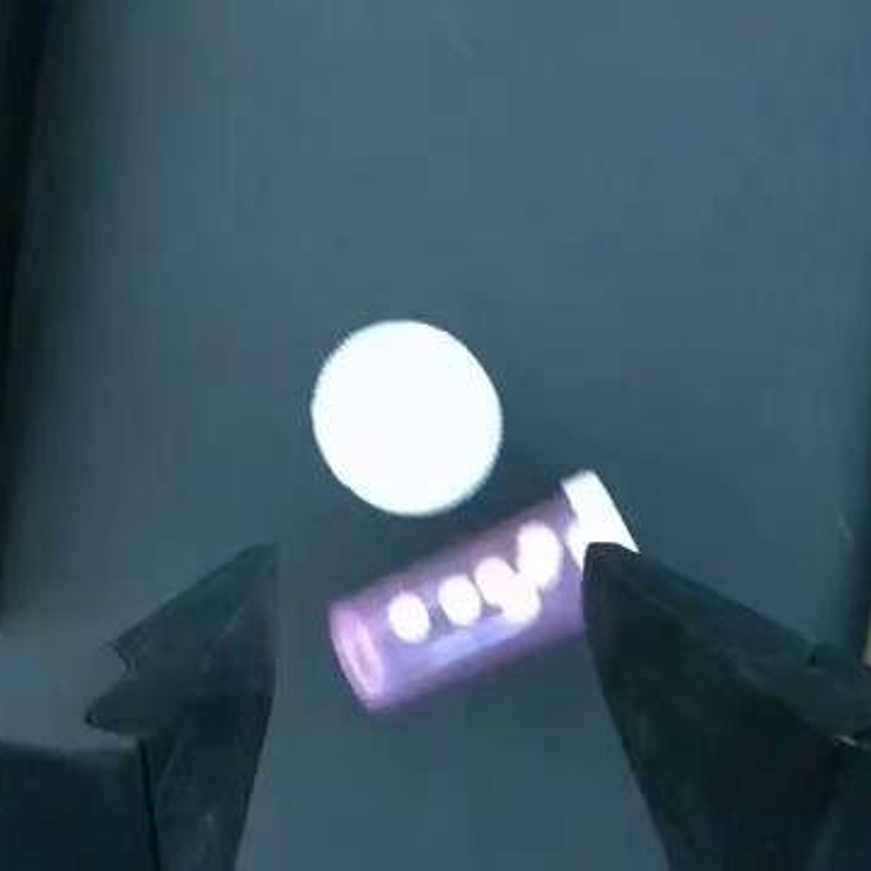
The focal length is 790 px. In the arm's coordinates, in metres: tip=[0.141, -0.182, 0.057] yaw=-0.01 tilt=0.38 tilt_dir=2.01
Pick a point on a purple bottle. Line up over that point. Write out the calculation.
Purple bottle: at (460, 608)
Spot straight below the gripper: (452, 515)
Error right in the image ≈ 0.002 m
Error up in the image ≈ -0.018 m
Image right, in the arm's axes = (cos(yaw), sin(yaw)) = (cos(-0.01), sin(-0.01)) = (1.000, -0.010)
Image up, in the arm's axes = (-sin(yaw), cos(yaw)) = (0.010, 1.000)
Move = error right × image right + error up × image up = 0.002 × (1.000, -0.010) + (-0.018) × (0.010, 1.000) = (0.002, -0.018) m
Goal = tip + move = (0.141, -0.182) + (0.002, -0.018) = (0.143, -0.200) m
Distance to move = √(0.002² + (-0.018)²) = 0.018 m
Lined up already (within 0.02 m)? 0.018 < 0.02, so yes
